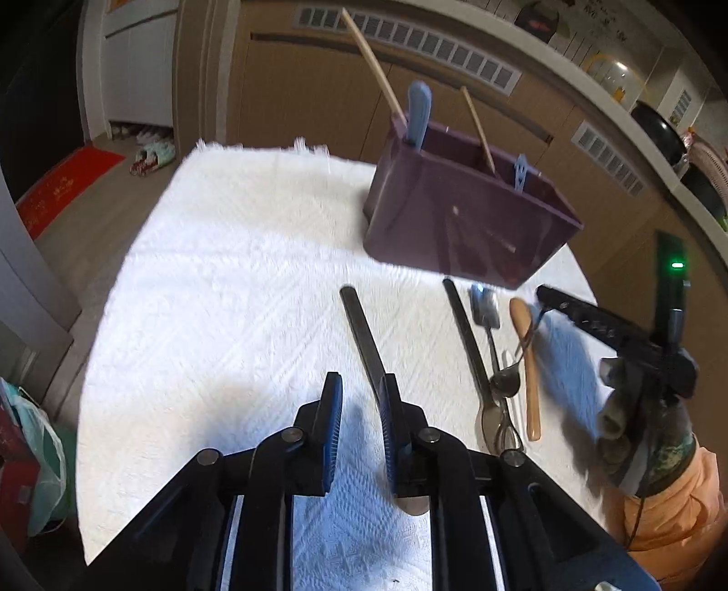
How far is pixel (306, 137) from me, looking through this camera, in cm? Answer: 72.9 cm
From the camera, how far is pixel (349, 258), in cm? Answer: 22.8 cm
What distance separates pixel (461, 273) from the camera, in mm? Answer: 248 mm
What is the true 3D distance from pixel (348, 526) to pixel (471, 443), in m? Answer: 0.102 m
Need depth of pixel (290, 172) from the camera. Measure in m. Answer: 0.275 m
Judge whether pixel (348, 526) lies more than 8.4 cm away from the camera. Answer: yes
